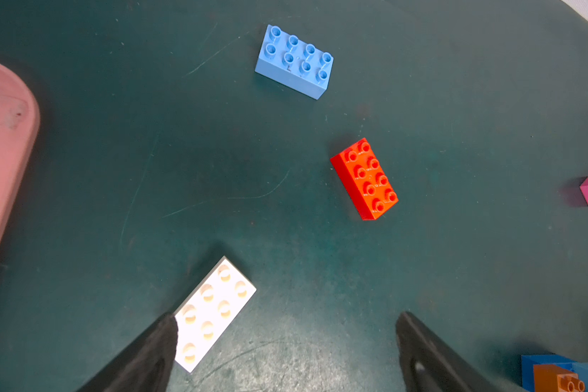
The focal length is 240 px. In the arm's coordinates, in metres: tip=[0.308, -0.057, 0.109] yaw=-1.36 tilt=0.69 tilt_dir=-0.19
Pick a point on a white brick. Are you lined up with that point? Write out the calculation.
White brick: pixel (213, 313)
Where the gripper would land, going straight down: (253, 290)
Error right in the picture ≈ -0.026 m
Error up in the picture ≈ -0.013 m
Picture right, in the arm's axes = (cos(yaw), sin(yaw)) = (cos(-1.36), sin(-1.36)) = (0.209, -0.978)
Picture up, in the arm's axes = (-sin(yaw), cos(yaw)) = (0.978, 0.209)
Move = error right · picture right + error up · picture up = -0.026 · (0.209, -0.978) + (-0.013) · (0.978, 0.209) = (-0.018, 0.023) m
New position = tip + move = (0.308, -0.057) + (-0.018, 0.023) = (0.290, -0.034) m
Length of the move = √((-0.018)² + 0.023²) = 0.029 m
Lined up (within 0.02 m)? 0.029 ≥ 0.02, so no
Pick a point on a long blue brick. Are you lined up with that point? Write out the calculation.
Long blue brick: pixel (293, 61)
Where the gripper would land, going straight down: (253, 290)
Error right in the picture ≈ 0.030 m
Error up in the picture ≈ 0.169 m
Picture right, in the arm's axes = (cos(yaw), sin(yaw)) = (cos(-1.36), sin(-1.36)) = (0.209, -0.978)
Picture up, in the arm's axes = (-sin(yaw), cos(yaw)) = (0.978, 0.209)
Move = error right · picture right + error up · picture up = 0.030 · (0.209, -0.978) + 0.169 · (0.978, 0.209) = (0.172, 0.006) m
New position = tip + move = (0.308, -0.057) + (0.172, 0.006) = (0.480, -0.051) m
Length of the move = √(0.172² + 0.006²) = 0.172 m
Lined up (within 0.02 m)? 0.172 ≥ 0.02, so no
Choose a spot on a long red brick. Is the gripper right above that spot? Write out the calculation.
Long red brick: pixel (363, 178)
Where the gripper would land, going straight down: (253, 290)
Error right in the picture ≈ 0.095 m
Error up in the picture ≈ 0.081 m
Picture right, in the arm's axes = (cos(yaw), sin(yaw)) = (cos(-1.36), sin(-1.36)) = (0.209, -0.978)
Picture up, in the arm's axes = (-sin(yaw), cos(yaw)) = (0.978, 0.209)
Move = error right · picture right + error up · picture up = 0.095 · (0.209, -0.978) + 0.081 · (0.978, 0.209) = (0.099, -0.076) m
New position = tip + move = (0.308, -0.057) + (0.099, -0.076) = (0.407, -0.133) m
Length of the move = √(0.099² + (-0.076)²) = 0.125 m
Lined up (within 0.02 m)? 0.125 ≥ 0.02, so no
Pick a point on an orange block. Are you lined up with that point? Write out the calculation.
Orange block: pixel (557, 388)
Where the gripper would land, going straight down: (253, 290)
Error right in the picture ≈ 0.282 m
Error up in the picture ≈ -0.097 m
Picture right, in the arm's axes = (cos(yaw), sin(yaw)) = (cos(-1.36), sin(-1.36)) = (0.209, -0.978)
Picture up, in the arm's axes = (-sin(yaw), cos(yaw)) = (0.978, 0.209)
Move = error right · picture right + error up · picture up = 0.282 · (0.209, -0.978) + (-0.097) · (0.978, 0.209) = (-0.036, -0.296) m
New position = tip + move = (0.308, -0.057) + (-0.036, -0.296) = (0.272, -0.353) m
Length of the move = √((-0.036)² + (-0.296)²) = 0.298 m
Lined up (within 0.02 m)? 0.298 ≥ 0.02, so no
